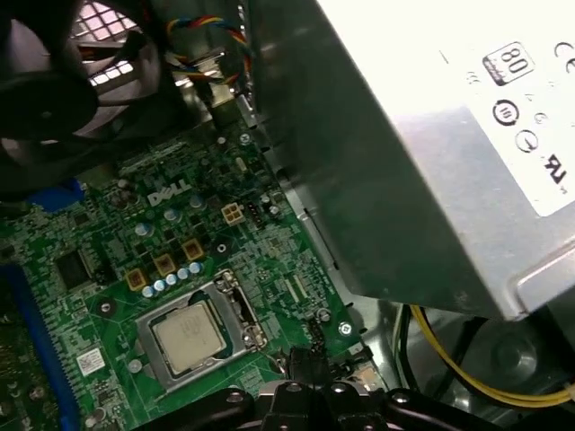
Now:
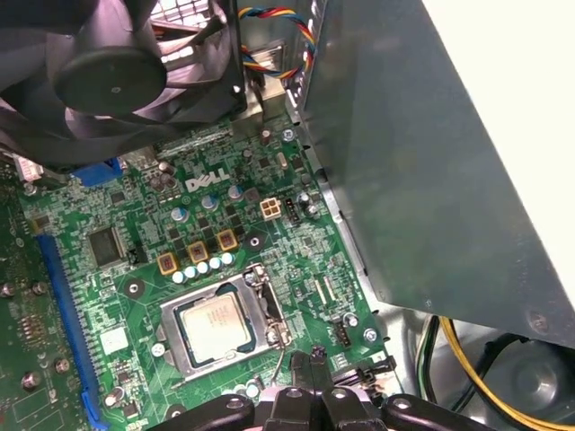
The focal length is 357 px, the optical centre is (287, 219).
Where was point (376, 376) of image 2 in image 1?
[353, 368]
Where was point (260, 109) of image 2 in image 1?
[210, 117]
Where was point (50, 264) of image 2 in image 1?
[18, 293]
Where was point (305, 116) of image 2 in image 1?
[261, 119]
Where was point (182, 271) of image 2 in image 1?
[152, 285]
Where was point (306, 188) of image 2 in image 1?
[268, 189]
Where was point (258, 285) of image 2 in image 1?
[229, 291]
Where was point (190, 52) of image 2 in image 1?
[130, 68]
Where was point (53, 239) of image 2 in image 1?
[20, 268]
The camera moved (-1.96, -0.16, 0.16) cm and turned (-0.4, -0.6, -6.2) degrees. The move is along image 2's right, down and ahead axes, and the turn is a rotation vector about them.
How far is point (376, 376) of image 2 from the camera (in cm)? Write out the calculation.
In image 1: (353, 368)
Lens distortion: small
Corrected for the turn = (353, 368) rotated by (0.4, 0.6, 6.2) degrees = (340, 372)
Parallax in x = 340 - 376 = -36 px
Pixels from centre = 340 - 287 = 53 px
Depth = (focal length * move right - pixels from centre * move ahead) / parallax = (357 * (-1.96) - 53 * 0.16) / (-36) = (-699.72 - 8.48) / (-36) = -708.2 / (-36) = 19.7 cm
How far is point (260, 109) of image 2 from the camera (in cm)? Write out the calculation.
In image 1: (210, 117)
Lens distortion: small
Corrected for the turn = (210, 117) rotated by (0.4, 0.6, 6.2) degrees = (225, 107)
Parallax in x = 225 - 260 = -35 px
Pixels from centre = 225 - 287 = -62 px
Depth = (focal length * move right - pixels from centre * move ahead) / parallax = (357 * (-1.96) - (-62) * 0.16) / (-35) = (-699.72 - (-9.92)) / (-35) = -689.8 / (-35) = 19.7 cm
